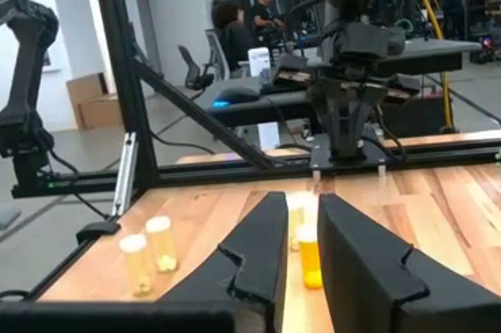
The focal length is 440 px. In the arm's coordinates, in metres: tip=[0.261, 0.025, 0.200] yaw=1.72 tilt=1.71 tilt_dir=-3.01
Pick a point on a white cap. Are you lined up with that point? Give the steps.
White cap: at (134, 241)
Going straight down, the gripper lands: below the image
Offset right in the image ≈ -0.170 m
Offset up in the image ≈ 0.331 m
Image right, in the arm's axes = (cos(yaw), sin(yaw)) = (cos(1.72), sin(1.72)) = (-0.149, 0.989)
Image up, in the arm's axes = (-sin(yaw), cos(yaw)) = (-0.989, -0.149)
Move = offset right × image right + offset up × image up = -0.170 × (-0.149, 0.989) + 0.331 × (-0.989, -0.149) = (-0.302, -0.217) m
Target = tip + move = (0.261, 0.025) + (-0.302, -0.217) = (-0.041, -0.192) m
Length of the move = √((-0.302)² + (-0.217)²) = 0.372 m
Lined up (within 0.02 m)? 0.372 ≥ 0.02, so no
